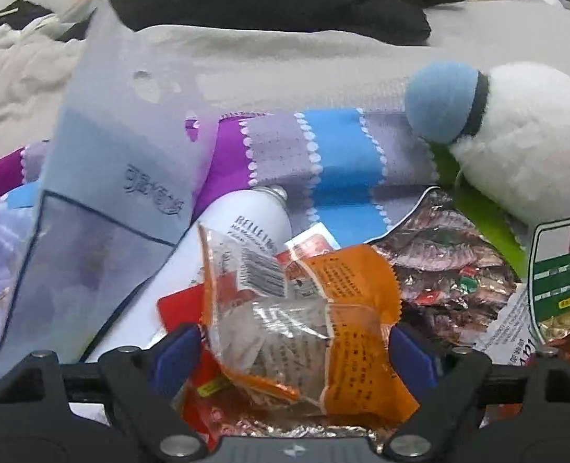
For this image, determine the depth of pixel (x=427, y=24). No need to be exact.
45 cm
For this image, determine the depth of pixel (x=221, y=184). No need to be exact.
26 cm
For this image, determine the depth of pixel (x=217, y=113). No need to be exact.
30 cm
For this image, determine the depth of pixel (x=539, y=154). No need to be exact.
21 cm
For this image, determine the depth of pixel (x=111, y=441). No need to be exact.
6 cm
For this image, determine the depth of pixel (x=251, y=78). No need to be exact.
34 cm
